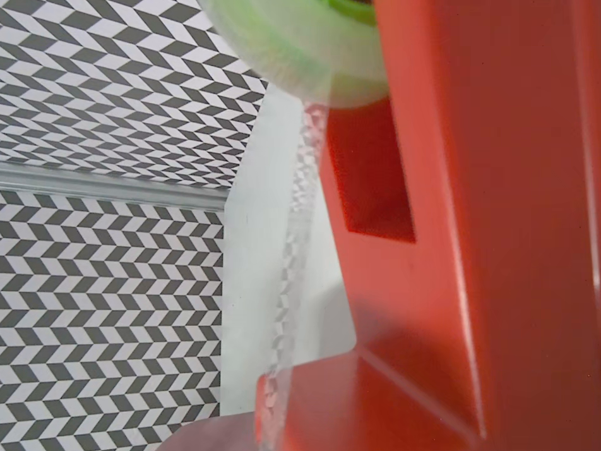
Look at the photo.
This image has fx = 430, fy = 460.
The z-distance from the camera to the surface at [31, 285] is 75 cm.
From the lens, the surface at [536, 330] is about 6 cm away.
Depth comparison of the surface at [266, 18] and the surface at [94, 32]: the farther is the surface at [94, 32].
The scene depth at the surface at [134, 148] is 69 cm.
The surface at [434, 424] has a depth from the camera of 7 cm.
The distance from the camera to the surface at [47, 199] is 78 cm.
